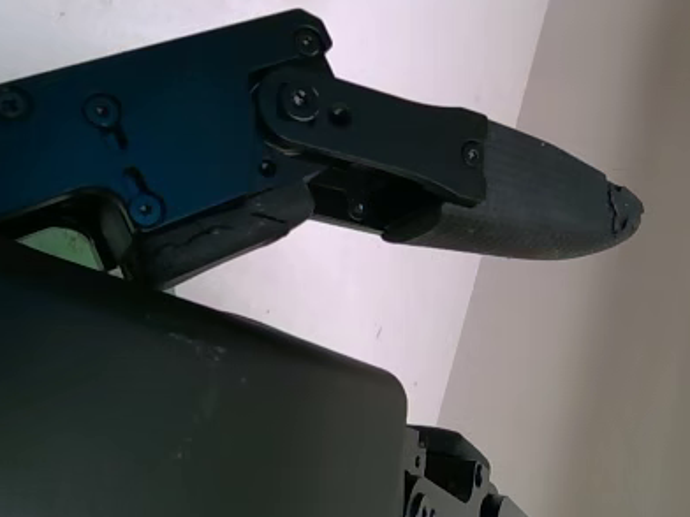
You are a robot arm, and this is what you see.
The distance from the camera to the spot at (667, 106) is 78 cm.
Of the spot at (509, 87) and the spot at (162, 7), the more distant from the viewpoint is the spot at (509, 87).
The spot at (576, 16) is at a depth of 80 cm.
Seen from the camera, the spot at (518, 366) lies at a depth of 67 cm.
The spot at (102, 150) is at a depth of 8 cm.
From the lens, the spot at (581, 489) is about 66 cm away.
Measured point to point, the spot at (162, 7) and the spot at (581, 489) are 59 cm apart.
